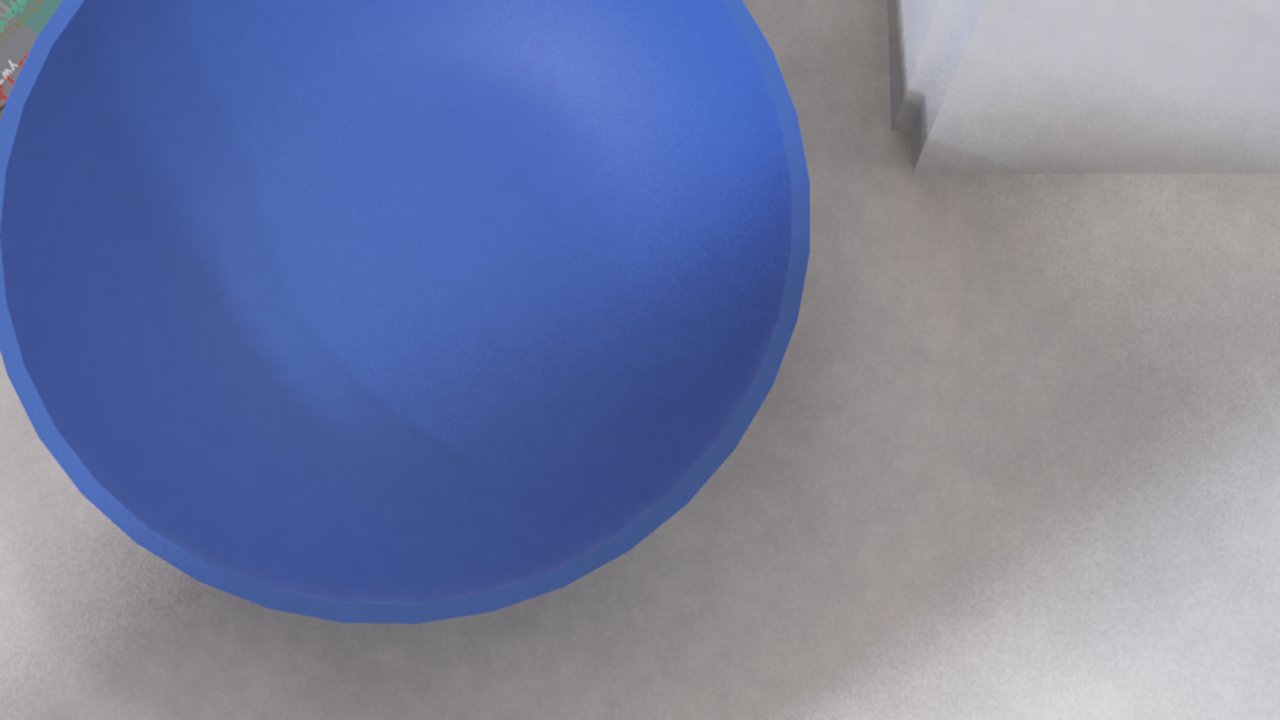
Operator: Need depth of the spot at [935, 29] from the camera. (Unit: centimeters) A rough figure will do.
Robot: approximately 33 cm
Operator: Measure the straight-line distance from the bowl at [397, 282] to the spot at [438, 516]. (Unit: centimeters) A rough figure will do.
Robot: approximately 4 cm
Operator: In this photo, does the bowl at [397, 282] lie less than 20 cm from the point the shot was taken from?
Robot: nope
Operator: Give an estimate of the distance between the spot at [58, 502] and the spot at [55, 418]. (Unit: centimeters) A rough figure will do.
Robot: approximately 4 cm
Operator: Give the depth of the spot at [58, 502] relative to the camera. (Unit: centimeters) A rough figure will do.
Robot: approximately 36 cm
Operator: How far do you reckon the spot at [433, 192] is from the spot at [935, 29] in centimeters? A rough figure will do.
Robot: approximately 10 cm
